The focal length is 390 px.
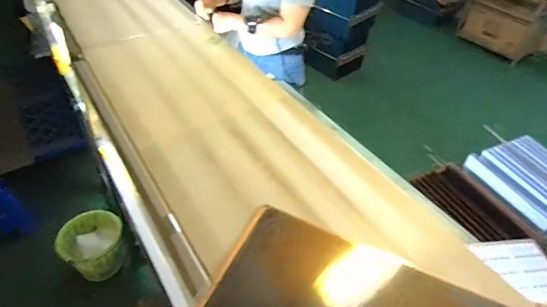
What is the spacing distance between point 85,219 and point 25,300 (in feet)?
1.64

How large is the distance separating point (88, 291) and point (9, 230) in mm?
441

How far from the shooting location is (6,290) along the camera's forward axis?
1.70 meters

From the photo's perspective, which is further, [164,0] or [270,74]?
[270,74]

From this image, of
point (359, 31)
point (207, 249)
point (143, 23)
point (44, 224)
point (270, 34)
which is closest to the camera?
point (207, 249)

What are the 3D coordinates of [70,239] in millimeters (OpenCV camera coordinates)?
(-819, 345, 1580)

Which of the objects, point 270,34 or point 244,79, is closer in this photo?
point 244,79

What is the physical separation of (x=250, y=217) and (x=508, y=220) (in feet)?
4.18

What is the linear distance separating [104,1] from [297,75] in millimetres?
826

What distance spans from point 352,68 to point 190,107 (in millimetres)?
2267

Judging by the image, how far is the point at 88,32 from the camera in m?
1.04

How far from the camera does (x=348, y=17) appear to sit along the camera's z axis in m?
2.49

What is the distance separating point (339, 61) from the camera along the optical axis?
2675 millimetres

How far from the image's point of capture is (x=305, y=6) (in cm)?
140.5

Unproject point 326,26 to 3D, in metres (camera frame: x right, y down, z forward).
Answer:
(0.338, -0.819, 2.453)

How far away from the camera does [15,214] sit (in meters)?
1.67

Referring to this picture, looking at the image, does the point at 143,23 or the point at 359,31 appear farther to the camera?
the point at 359,31

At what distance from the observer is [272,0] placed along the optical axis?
140.0 cm

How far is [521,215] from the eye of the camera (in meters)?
1.46

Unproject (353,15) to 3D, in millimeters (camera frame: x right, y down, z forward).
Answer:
(519, -896, 2481)

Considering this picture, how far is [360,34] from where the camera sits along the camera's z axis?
2583 mm

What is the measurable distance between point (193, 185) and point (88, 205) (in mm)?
1422

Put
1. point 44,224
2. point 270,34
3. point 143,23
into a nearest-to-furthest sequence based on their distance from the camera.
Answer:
point 143,23 < point 270,34 < point 44,224
